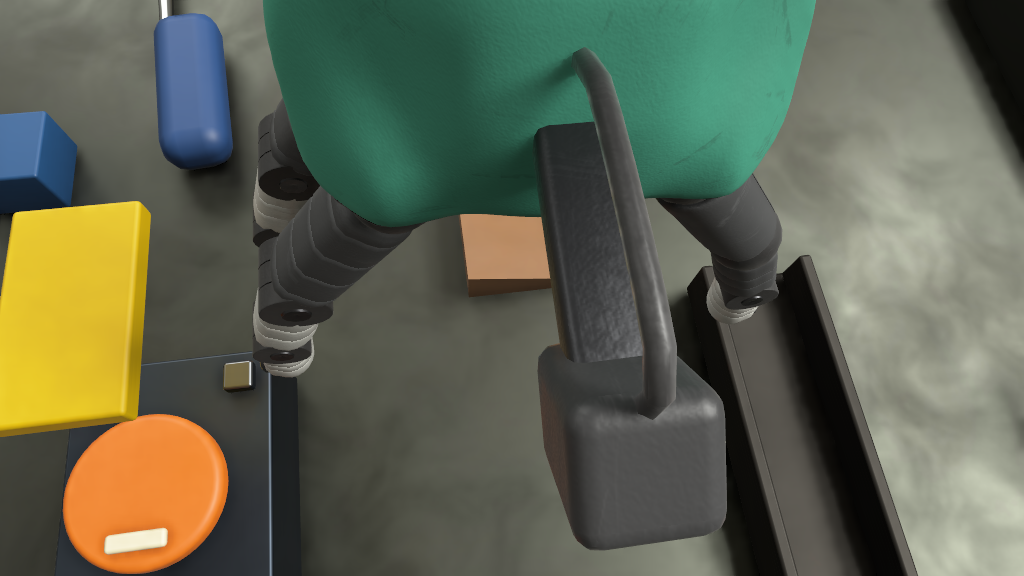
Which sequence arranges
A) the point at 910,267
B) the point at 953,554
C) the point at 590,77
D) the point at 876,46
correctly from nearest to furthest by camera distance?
the point at 590,77 < the point at 953,554 < the point at 910,267 < the point at 876,46

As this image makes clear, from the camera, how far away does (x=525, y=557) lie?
0.387m

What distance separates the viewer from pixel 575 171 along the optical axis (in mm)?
96

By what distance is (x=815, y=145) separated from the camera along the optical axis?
1.661 ft

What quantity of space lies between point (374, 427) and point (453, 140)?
0.334 meters

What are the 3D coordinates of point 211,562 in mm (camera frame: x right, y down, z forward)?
(-142, 130, 324)

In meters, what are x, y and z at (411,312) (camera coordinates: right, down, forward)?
(-0.065, 0.016, 0.440)

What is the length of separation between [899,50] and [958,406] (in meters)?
0.288

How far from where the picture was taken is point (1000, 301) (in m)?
0.464

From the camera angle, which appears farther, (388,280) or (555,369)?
(388,280)

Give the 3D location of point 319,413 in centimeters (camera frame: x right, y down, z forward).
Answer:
(-11.6, 7.6, 41.3)

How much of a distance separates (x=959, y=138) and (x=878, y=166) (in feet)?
0.241

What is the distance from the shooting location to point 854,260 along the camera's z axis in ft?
1.545

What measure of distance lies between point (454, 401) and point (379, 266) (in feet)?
0.340

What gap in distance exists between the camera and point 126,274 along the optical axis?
0.269 metres

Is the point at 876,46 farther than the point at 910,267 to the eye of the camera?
Yes

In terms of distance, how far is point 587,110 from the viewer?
9.7cm

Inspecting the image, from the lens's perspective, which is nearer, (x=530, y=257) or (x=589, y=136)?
(x=589, y=136)

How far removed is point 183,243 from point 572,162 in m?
0.420

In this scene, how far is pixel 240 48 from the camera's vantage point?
0.514 meters

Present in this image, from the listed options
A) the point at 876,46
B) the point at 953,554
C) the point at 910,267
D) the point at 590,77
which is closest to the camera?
the point at 590,77

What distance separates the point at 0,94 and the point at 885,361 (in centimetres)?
63.6

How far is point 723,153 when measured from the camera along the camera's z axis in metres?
0.116
